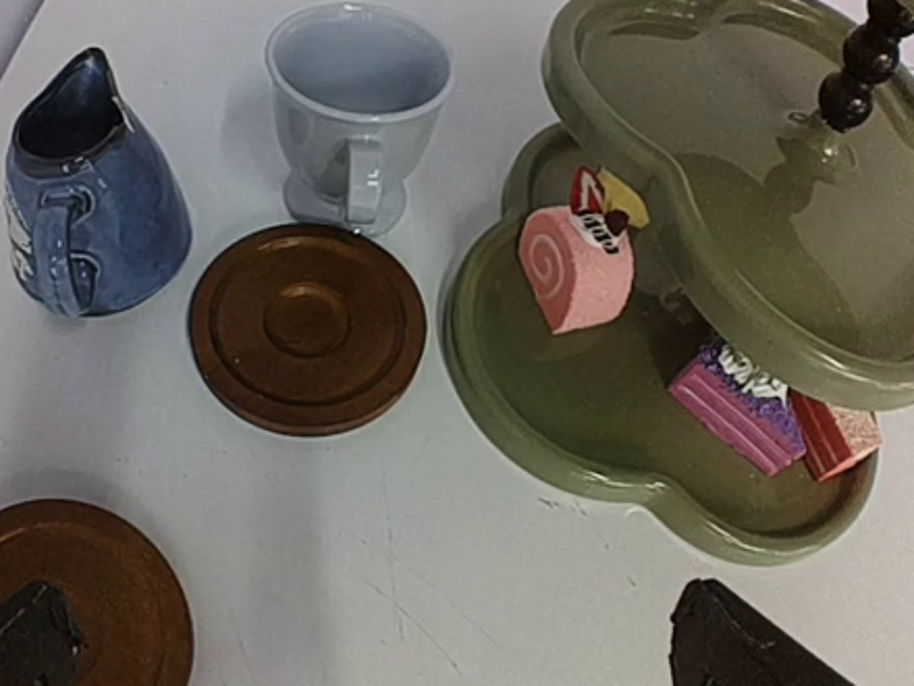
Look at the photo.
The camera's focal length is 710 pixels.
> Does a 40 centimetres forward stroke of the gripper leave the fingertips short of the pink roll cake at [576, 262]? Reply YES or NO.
NO
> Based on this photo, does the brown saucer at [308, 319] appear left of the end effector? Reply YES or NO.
YES
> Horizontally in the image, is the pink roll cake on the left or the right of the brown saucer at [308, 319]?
Right
